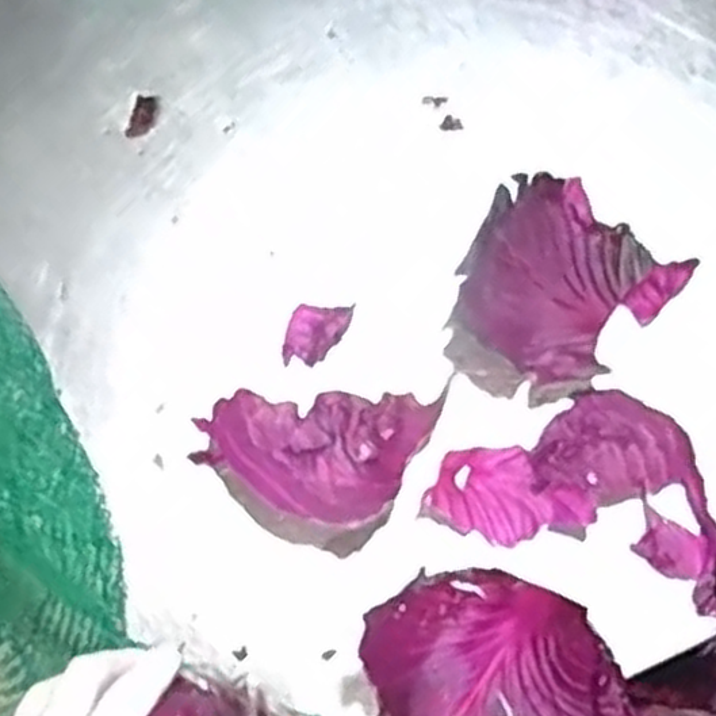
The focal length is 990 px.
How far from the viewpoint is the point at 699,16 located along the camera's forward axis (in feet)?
2.103

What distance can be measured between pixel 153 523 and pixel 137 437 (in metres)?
0.049

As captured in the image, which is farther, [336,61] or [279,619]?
[336,61]

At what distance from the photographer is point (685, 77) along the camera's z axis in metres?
0.627

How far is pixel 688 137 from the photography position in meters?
0.614

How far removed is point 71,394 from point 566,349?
0.281 metres

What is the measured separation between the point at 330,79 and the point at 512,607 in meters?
0.341

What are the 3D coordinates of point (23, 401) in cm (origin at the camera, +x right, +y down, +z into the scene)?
(-16.7, 2.2, 49.0)

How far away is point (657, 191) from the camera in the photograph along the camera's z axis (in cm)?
60.3

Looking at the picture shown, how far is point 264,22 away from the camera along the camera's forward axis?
63.8 centimetres

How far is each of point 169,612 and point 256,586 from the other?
4.7 centimetres

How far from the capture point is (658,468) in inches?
21.19

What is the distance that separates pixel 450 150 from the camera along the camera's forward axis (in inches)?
24.30

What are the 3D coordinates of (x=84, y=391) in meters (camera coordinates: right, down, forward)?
(-0.155, 0.019, 0.560)

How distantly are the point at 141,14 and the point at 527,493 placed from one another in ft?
1.289

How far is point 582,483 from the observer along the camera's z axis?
535 millimetres

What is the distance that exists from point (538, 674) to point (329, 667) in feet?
0.345

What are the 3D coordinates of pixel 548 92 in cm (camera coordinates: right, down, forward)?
(12.0, -16.7, 62.8)

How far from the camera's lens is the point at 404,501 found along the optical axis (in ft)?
1.787

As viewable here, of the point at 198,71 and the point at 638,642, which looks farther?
the point at 198,71

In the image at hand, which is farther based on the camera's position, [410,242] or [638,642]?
[410,242]
